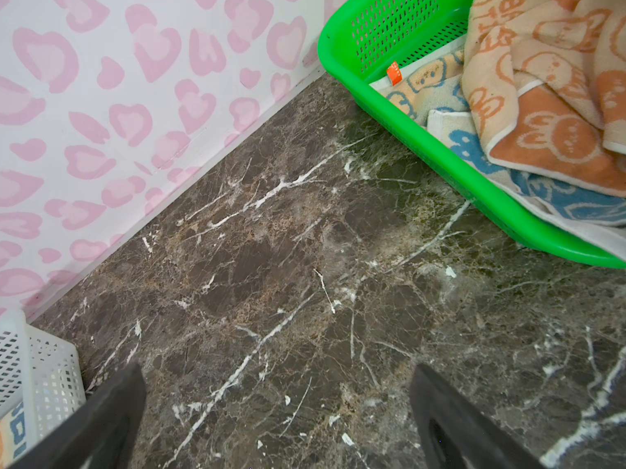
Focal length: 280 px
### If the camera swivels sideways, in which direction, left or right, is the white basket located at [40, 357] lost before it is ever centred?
right

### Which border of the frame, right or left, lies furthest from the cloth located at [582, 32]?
left

